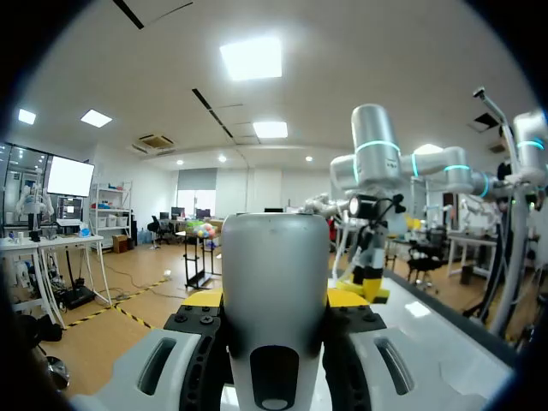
Query: depth of the point at (197, 140)
Round it.
Result: 12 feet
Query: quick q: the probe seen at (274, 266) under 0.1 feet from the cam? (Y/N)
Result: N
Query: distance the point at (316, 130) and the probe seen at (274, 266)
Round it.
Result: 12 feet
Query: Of the point at (302, 145) and the point at (421, 276), which one is farther from the camera?
Result: the point at (302, 145)
Query: Depth comparison between the point at (180, 271) and the point at (152, 190): which is farther?
Result: the point at (152, 190)
Query: The point at (194, 164) or the point at (316, 130): which one is farther away from the camera?
Result: the point at (194, 164)
